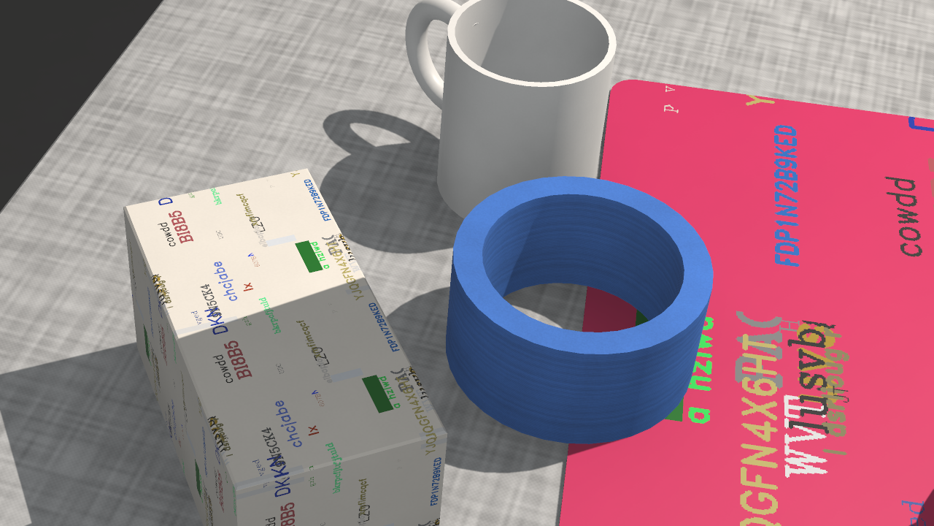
Q1. How far away from the viewer does the surface at x=648, y=113 sit in m?
A1. 0.761 m

Q2. hey which is further back, the surface at x=627, y=152 or the surface at x=446, y=335
A2. The surface at x=627, y=152

Q3. Can you see whether the box at x=278, y=362 or the mug at x=506, y=112 is farther from the camera?
A3. The mug

Q4. The surface at x=460, y=147 or the surface at x=554, y=368, which one's closer?
A4. The surface at x=554, y=368

